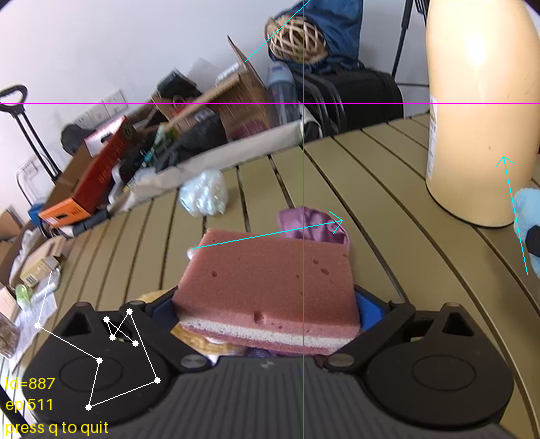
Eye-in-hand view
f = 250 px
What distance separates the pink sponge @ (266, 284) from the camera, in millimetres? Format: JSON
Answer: {"result_mm": 128}
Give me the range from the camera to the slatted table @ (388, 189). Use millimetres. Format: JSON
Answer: {"result_mm": 285}
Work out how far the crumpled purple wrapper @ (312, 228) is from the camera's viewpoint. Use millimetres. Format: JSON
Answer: {"result_mm": 196}
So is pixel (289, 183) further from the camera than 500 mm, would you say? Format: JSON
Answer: {"result": false}
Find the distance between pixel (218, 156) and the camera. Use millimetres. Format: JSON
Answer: {"result_mm": 458}
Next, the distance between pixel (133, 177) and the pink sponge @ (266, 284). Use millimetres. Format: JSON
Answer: {"result_mm": 561}
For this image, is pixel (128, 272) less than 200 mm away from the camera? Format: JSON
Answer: {"result": false}
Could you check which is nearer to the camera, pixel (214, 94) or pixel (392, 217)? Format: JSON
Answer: {"result": "pixel (392, 217)"}
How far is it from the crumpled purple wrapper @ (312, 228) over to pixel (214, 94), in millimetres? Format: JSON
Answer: {"result_mm": 402}
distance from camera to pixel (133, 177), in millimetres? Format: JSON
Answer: {"result_mm": 552}
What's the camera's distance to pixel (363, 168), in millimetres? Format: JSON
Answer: {"result_mm": 332}
